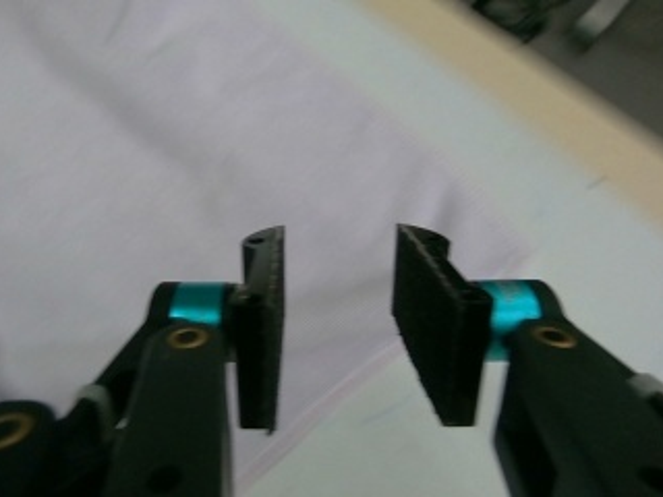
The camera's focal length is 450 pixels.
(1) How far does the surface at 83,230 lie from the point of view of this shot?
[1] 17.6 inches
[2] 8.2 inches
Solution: [2]
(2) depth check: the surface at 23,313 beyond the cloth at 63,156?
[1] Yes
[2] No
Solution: [2]
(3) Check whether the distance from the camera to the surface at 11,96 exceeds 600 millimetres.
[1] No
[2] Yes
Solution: [1]
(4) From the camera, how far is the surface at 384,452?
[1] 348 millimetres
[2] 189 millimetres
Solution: [2]
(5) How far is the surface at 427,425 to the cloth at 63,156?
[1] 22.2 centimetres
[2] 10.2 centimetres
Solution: [1]
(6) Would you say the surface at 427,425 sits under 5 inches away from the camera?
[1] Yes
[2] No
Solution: [2]
